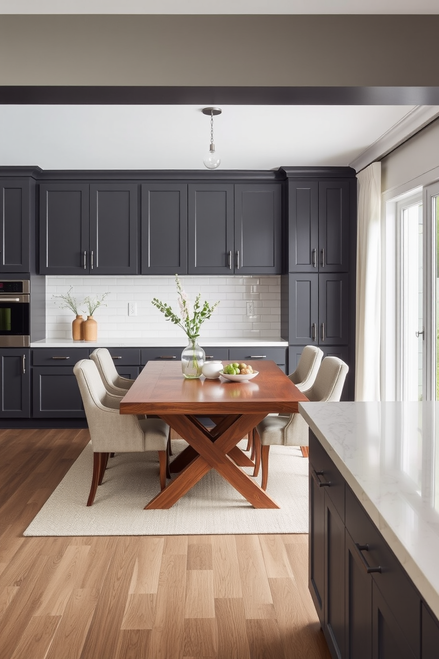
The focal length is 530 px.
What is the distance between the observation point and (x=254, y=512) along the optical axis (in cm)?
319

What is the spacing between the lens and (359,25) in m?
2.40

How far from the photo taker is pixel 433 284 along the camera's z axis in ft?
12.8

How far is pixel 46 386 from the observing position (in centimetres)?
527

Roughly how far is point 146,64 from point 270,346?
131 inches

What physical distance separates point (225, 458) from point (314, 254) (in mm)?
2768

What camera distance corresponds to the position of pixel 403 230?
4633 millimetres

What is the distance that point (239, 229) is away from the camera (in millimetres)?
5441

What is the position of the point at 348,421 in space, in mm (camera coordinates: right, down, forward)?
(459, 327, 1889)

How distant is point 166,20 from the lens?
2.39 metres

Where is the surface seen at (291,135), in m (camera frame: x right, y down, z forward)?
(0.56, -1.52, 4.18)

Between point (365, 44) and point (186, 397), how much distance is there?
6.55 feet

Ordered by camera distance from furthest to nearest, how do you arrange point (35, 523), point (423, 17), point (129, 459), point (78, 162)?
point (78, 162) → point (129, 459) → point (35, 523) → point (423, 17)

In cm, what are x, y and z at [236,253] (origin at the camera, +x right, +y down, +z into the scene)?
(18, -78, 545)

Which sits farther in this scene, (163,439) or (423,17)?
(163,439)

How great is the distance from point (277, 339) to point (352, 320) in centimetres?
80

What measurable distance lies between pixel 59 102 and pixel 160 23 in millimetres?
626

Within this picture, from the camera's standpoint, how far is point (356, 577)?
143 cm

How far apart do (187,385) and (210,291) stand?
2.52m

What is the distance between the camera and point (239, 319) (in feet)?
19.4

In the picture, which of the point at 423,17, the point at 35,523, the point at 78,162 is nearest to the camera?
the point at 423,17
